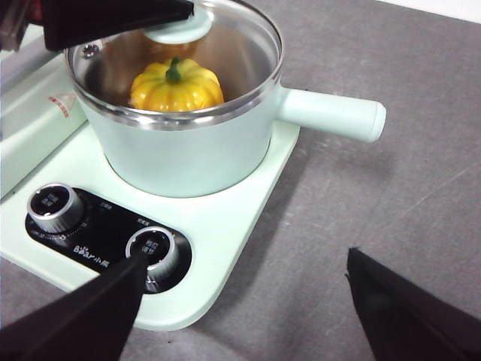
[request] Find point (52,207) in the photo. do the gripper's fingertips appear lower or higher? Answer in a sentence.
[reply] In the photo, the gripper's fingertips appear lower than point (52,207).
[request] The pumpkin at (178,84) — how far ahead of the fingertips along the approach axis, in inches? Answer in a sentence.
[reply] Looking down the gripper's axis, the fingertips are behind the pumpkin at (178,84) by 7.5 inches.
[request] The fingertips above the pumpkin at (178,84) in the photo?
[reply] No.
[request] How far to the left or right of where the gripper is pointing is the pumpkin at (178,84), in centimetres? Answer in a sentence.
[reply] Lining my fingers up with the pumpkin at (178,84) takes a sideways move of 5.8 centimetres to the left.
